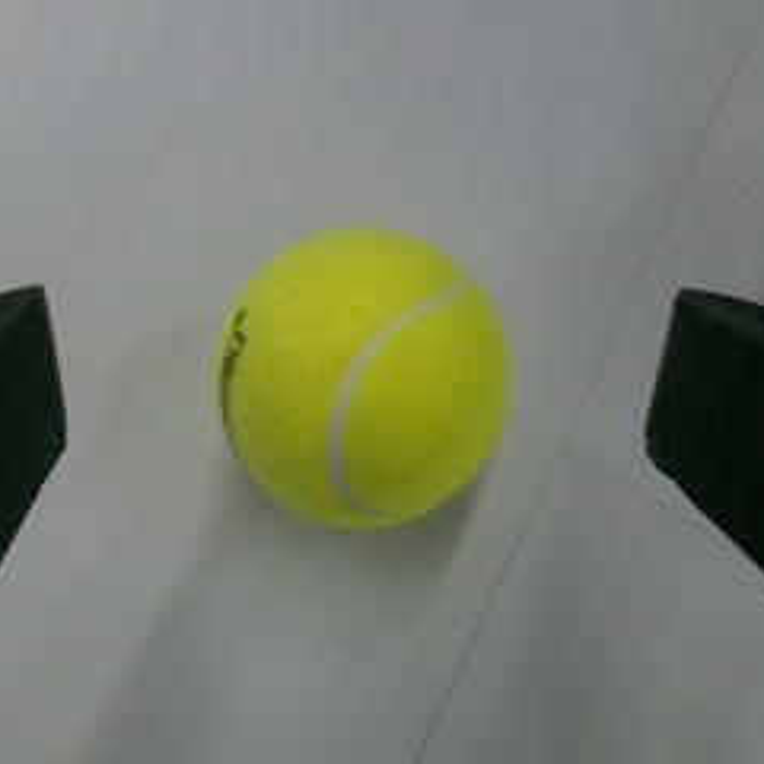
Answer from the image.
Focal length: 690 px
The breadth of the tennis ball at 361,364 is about 6.1 cm.
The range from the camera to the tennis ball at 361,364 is 12.8 cm.
